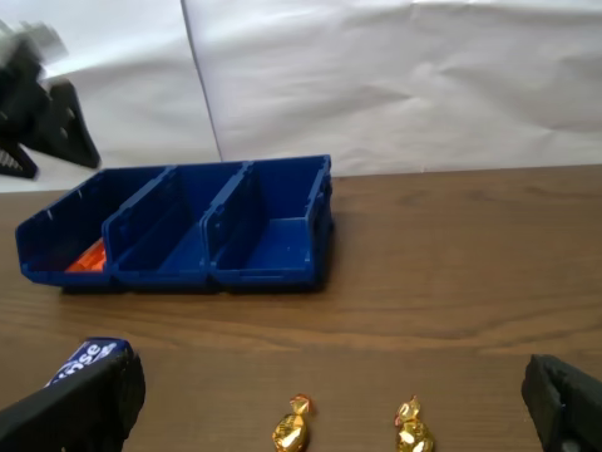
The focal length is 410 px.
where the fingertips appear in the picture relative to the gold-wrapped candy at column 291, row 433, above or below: above
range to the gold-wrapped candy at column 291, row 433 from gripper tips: 0.187 m
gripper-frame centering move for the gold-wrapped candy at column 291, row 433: 0.031 m to the left and 0.160 m down
